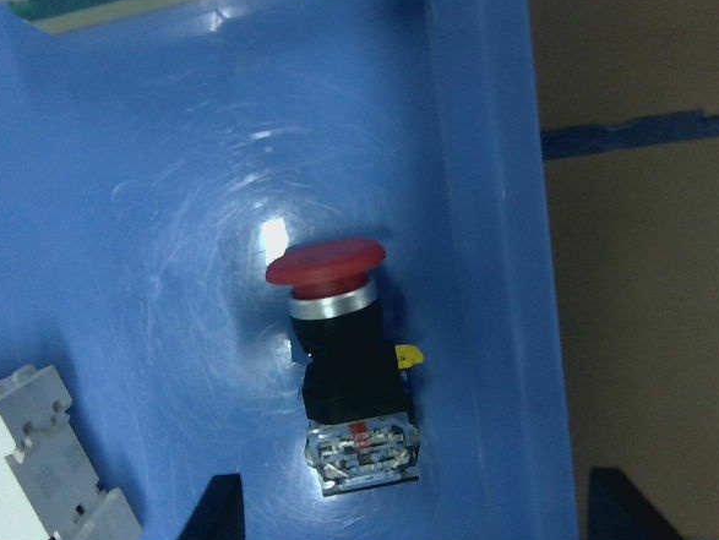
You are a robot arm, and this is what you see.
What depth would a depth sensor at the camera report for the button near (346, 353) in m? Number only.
0.180
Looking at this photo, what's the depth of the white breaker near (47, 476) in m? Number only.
0.189
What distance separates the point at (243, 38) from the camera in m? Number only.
0.188
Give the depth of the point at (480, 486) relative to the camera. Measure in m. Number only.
0.214
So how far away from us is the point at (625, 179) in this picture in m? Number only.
0.197
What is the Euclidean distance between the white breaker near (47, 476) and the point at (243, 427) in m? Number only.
0.066
